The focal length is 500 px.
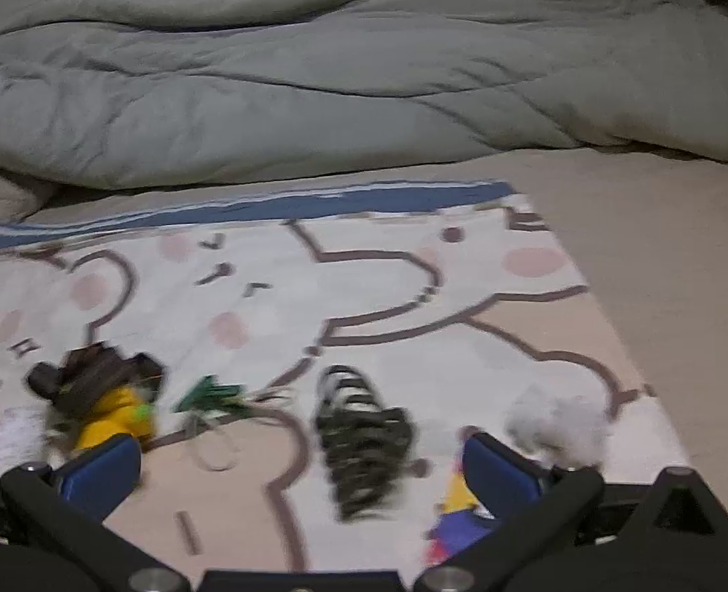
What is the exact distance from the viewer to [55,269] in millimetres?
496

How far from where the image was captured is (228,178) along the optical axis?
0.689 metres

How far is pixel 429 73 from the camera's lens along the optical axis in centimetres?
69.8

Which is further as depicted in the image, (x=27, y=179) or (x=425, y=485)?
(x=27, y=179)

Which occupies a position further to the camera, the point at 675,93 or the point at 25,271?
the point at 675,93

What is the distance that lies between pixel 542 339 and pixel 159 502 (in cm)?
33.9

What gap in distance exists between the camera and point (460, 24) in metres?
0.763

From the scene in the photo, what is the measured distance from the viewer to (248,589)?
0.053m

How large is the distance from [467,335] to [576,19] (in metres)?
0.804

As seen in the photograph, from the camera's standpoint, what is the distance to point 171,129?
66.0 centimetres

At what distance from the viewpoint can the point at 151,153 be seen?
65.5 centimetres

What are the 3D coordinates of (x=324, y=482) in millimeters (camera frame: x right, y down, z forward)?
(-25, 127, 327)

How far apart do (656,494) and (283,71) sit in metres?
0.742

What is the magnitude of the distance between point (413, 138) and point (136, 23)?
58.1 cm

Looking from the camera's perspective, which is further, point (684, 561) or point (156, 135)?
point (156, 135)

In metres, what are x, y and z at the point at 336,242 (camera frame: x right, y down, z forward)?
(-0.029, -0.057, 0.527)

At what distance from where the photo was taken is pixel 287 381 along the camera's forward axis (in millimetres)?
399

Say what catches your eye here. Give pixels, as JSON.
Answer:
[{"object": "hair tie", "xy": [362, 448]}]
